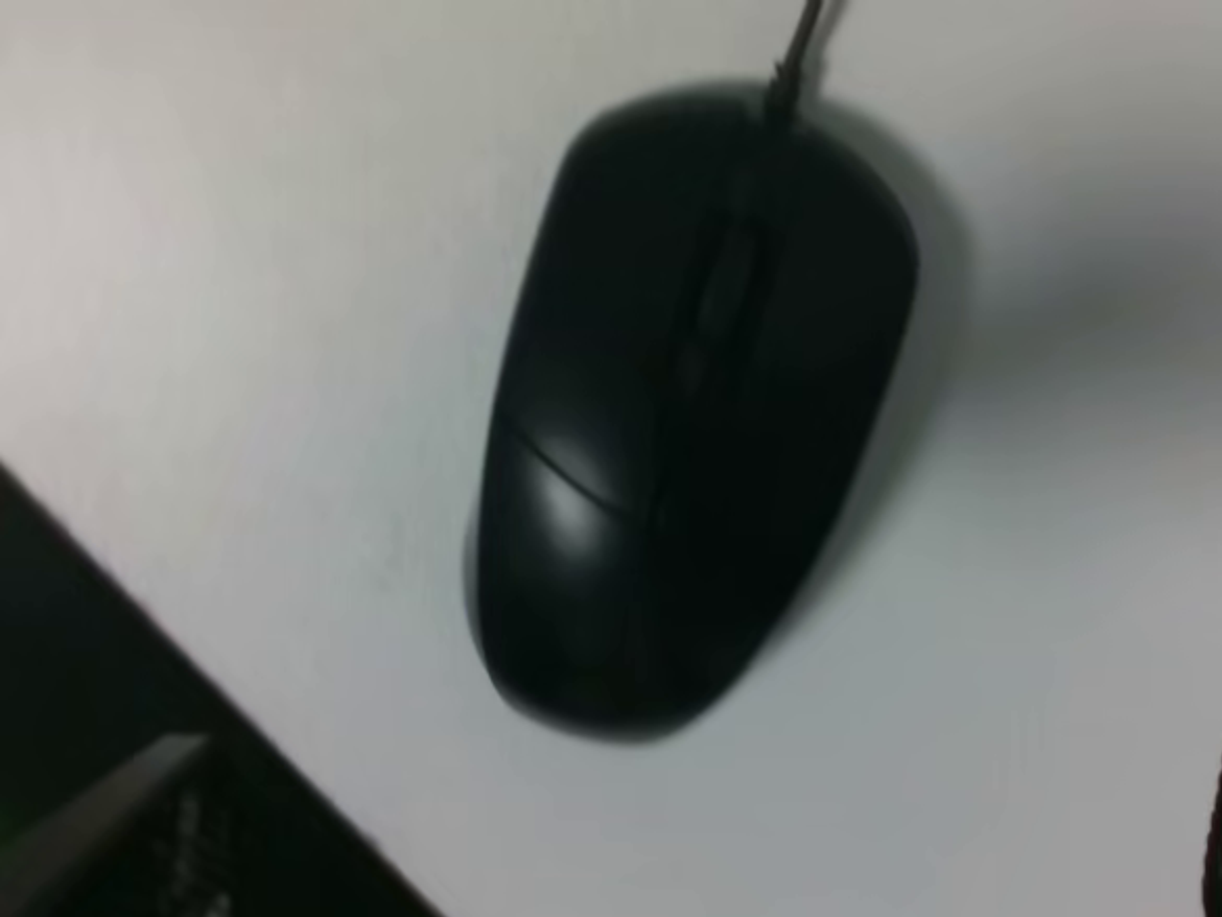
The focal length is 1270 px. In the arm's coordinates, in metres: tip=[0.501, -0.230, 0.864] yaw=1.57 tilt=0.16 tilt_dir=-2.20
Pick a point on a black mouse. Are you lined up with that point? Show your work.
Black mouse: at (717, 297)
Where the gripper would land: (737, 559)
Error right in the picture: about -0.004 m
Error up in the picture: about 0.038 m
Picture right, in the arm's axes = (cos(yaw), sin(yaw)) = (cos(1.57), sin(1.57)) = (0.001, 1.000)
Picture up, in the arm's axes = (-sin(yaw), cos(yaw)) = (-1.000, 0.001)
Move = error right * picture right + error up * picture up = -0.004 * (0.001, 1.000) + 0.038 * (-1.000, 0.001) = (-0.038, -0.004) m
New position = tip + move = (0.501, -0.230) + (-0.038, -0.004) = (0.463, -0.234) m
Distance to move = sqrt((-0.038)^2 + (-0.004)^2) = 0.038 m
Lined up (within 0.02 m)? 0.038 >= 0.02, so no
